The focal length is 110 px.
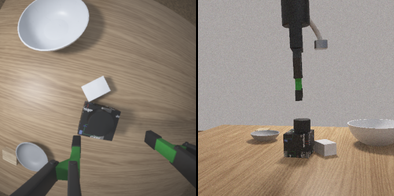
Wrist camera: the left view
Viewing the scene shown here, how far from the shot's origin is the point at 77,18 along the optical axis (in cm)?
24.6

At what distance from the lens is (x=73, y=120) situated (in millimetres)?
280

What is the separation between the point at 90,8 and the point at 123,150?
1.401ft

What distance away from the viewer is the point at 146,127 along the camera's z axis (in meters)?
0.310

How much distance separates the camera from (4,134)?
0.253 meters

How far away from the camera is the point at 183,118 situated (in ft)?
1.092

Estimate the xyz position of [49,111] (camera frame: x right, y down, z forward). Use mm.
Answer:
(-121, 35, 270)

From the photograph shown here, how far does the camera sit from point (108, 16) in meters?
0.276

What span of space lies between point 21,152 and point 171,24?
665 mm

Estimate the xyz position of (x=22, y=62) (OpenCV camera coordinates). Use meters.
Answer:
(-0.203, -0.096, 0.250)

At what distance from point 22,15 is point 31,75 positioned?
16.5 centimetres

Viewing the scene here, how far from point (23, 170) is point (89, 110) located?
316 millimetres

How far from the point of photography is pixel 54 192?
287 millimetres

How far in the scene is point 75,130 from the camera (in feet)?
0.924

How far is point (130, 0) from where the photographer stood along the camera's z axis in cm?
28.3

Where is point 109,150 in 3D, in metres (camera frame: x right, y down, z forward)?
(0.036, 0.145, 0.298)
